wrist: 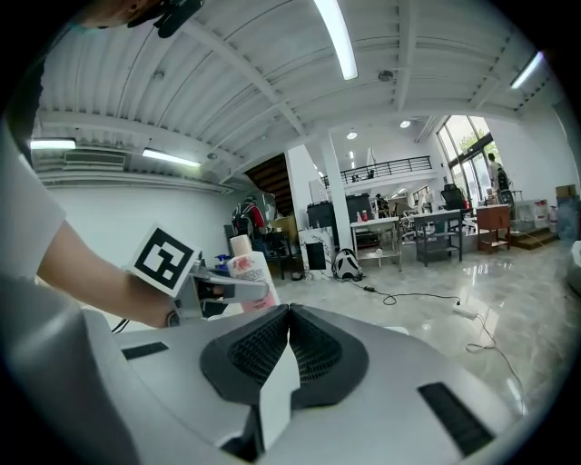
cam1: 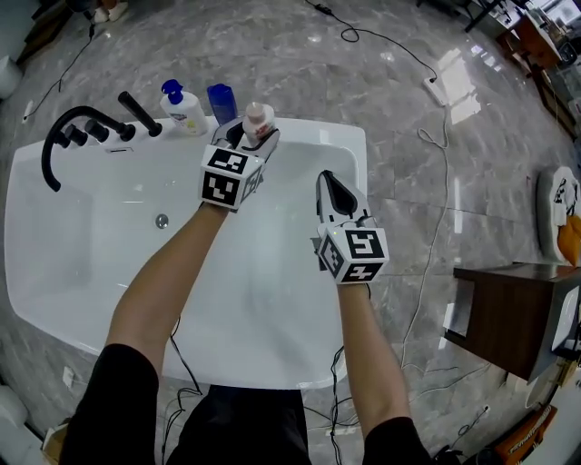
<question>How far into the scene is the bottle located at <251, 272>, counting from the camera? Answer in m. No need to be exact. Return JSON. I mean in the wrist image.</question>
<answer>{"answer_m": 0.2}</answer>
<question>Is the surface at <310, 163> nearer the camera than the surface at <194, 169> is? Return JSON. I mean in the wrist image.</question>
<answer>{"answer": false}</answer>
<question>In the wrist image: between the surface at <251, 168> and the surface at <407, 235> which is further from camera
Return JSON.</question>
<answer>{"answer": "surface at <251, 168>"}</answer>
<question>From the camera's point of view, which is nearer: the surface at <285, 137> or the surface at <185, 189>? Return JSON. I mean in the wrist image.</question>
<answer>{"answer": "surface at <285, 137>"}</answer>
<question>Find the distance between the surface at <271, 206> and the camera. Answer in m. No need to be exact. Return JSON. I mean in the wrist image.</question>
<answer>{"answer_m": 3.3}</answer>
